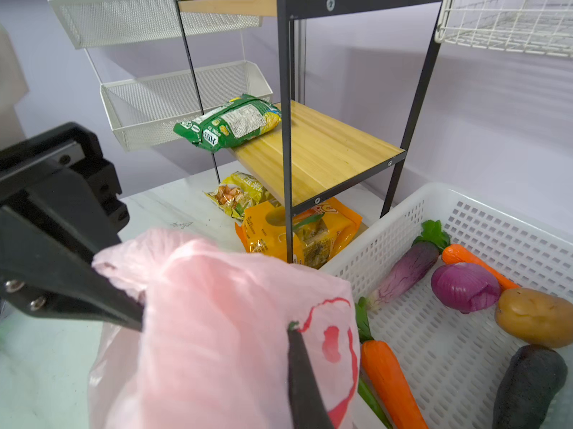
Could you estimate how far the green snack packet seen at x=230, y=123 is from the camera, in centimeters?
It's roughly 36.7 centimeters from the lens.
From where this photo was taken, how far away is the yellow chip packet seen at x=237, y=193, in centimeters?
Roughly 48.9 centimeters.
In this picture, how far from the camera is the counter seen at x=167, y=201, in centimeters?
About 57.2 centimeters from the camera.
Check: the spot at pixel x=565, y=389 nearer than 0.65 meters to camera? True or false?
True.
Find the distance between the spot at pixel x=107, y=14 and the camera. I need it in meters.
0.354 meters.
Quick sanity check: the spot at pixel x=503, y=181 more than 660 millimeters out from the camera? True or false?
False.
